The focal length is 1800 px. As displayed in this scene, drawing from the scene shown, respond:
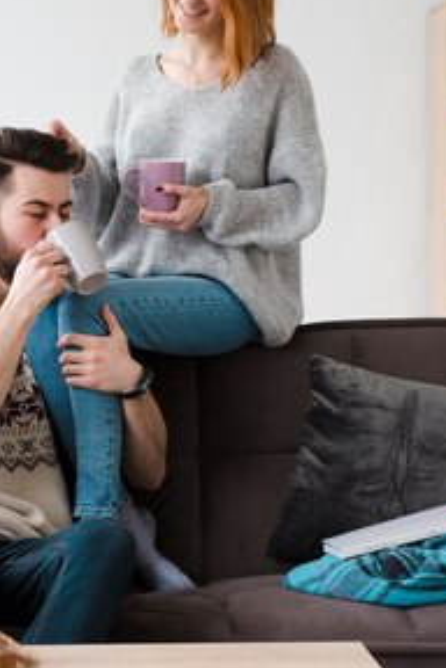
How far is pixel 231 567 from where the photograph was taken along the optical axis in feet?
10.7

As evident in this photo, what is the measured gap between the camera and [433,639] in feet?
9.28

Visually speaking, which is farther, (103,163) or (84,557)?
(103,163)

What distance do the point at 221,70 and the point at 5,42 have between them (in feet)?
9.20

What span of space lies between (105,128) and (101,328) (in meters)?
0.71

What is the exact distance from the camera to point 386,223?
20.7 feet

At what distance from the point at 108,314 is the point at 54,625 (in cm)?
66

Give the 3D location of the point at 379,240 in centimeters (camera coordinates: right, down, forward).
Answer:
(55, -33, 631)

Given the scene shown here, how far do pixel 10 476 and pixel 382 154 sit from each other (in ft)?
11.9

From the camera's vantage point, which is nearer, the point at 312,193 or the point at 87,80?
the point at 312,193

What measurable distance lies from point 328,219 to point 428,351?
2921mm

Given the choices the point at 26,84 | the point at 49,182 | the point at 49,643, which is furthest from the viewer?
the point at 26,84

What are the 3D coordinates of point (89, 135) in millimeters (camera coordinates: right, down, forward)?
(-454, -675, 6093)

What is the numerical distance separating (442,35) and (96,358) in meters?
3.43

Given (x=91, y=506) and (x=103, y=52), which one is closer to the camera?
(x=91, y=506)

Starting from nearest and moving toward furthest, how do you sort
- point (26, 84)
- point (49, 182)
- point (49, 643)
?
point (49, 643) → point (49, 182) → point (26, 84)

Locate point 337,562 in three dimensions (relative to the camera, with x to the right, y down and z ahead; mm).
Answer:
(192, 382, 3021)

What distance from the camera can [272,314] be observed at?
3315 mm

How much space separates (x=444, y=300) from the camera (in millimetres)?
6161

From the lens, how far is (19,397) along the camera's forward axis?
117 inches

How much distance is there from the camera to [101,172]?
3.47 m

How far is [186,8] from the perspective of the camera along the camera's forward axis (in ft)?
11.0

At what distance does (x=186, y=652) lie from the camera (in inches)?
88.0
